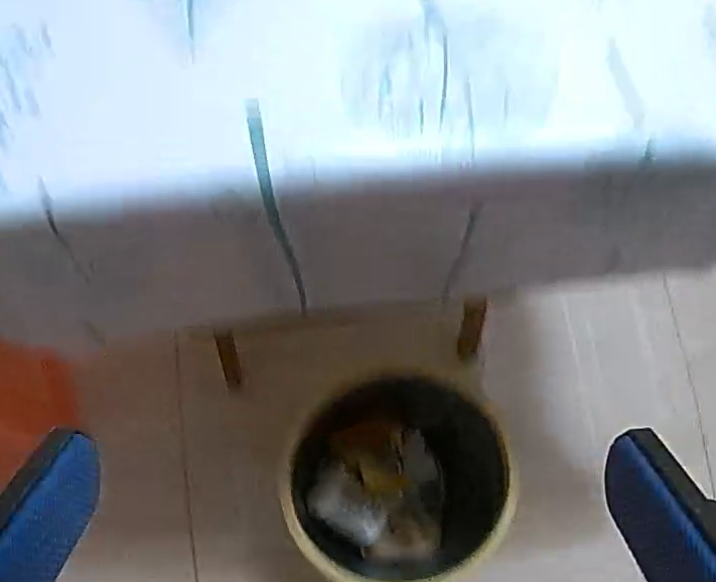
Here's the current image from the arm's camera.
Is the spot at x=11, y=237 nearer to the camera than the spot at x=694, y=270, or the other way round? Reply in plain English. Between the spot at x=694, y=270 and the spot at x=11, y=237, the one more in the foreground is the spot at x=11, y=237.
What's the spatial distance between the spot at x=11, y=237 and the spot at x=341, y=16, in cm? Reply in plain English. The spot at x=341, y=16 lies at a distance from the spot at x=11, y=237 of about 17.3 centimeters.
Is the spot at x=161, y=537 less than 100 centimeters out from the lens? Answer yes or no. Yes.
From the camera, how far is the spot at x=361, y=197, in cm? Reply in plain English. In camera coordinates, the spot at x=361, y=197 has a depth of 24.1 centimeters.
Where along the depth axis is the spot at x=422, y=566, counting from the camera, in cm? Reply in plain English. The z-distance from the camera to the spot at x=422, y=566 is 65.5 centimeters.
what's the real distance the spot at x=222, y=564 to the spot at x=694, y=270
Report lengths in cm. Reply in plain English. The distance from the spot at x=222, y=564 to the spot at x=694, y=270 is 67.8 centimeters.
What's the depth of the spot at x=222, y=564 in this frame, in cm? Reply in plain English. The spot at x=222, y=564 appears at a camera distance of 76.4 centimeters.
What is the distance between the spot at x=361, y=197 and the spot at x=422, y=566, measured point to point, in cm? Reply in plain English. The spot at x=361, y=197 and the spot at x=422, y=566 sit about 54.8 centimeters from each other.
